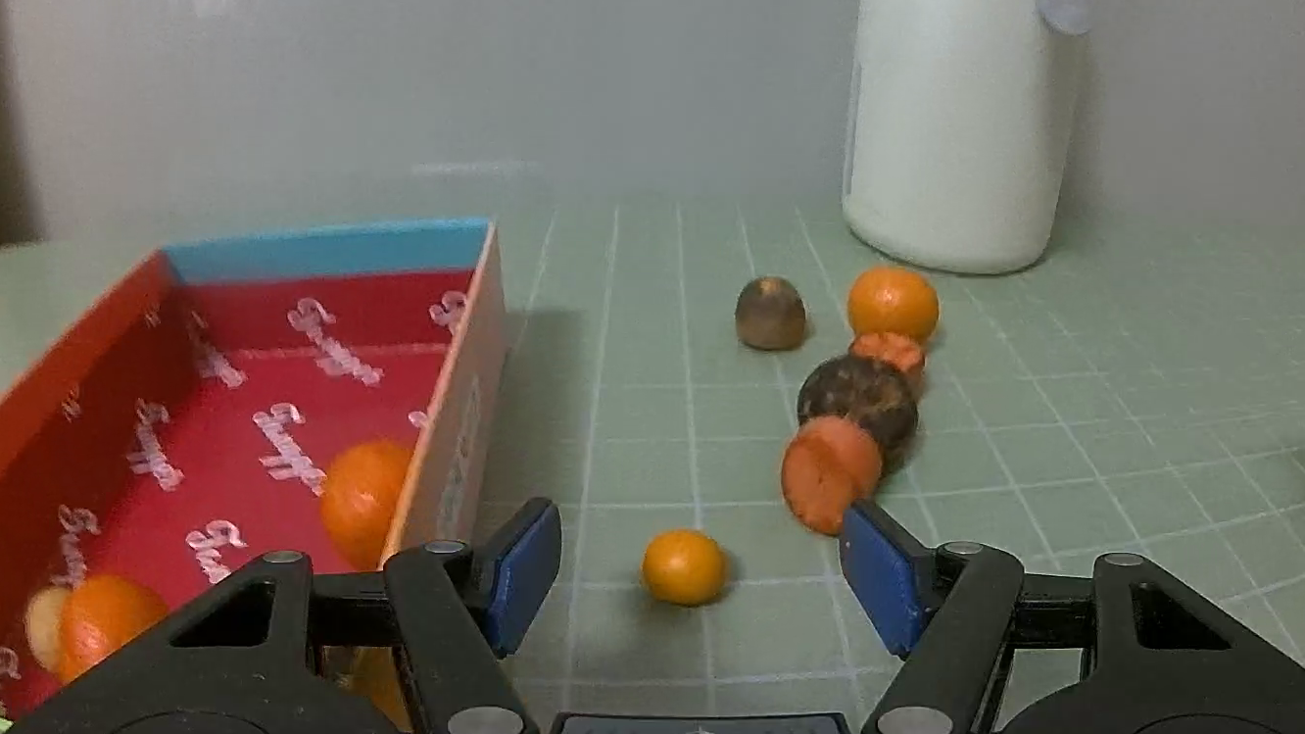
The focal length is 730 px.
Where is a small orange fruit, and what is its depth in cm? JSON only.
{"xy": [683, 566], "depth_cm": 19.1}
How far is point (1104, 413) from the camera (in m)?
0.277
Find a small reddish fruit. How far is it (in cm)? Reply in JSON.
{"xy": [890, 352], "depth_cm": 27.5}
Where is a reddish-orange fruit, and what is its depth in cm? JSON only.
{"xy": [828, 471], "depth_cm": 21.6}
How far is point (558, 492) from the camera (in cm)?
23.8
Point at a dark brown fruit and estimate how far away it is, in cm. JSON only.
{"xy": [860, 402], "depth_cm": 24.5}
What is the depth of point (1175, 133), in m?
0.474
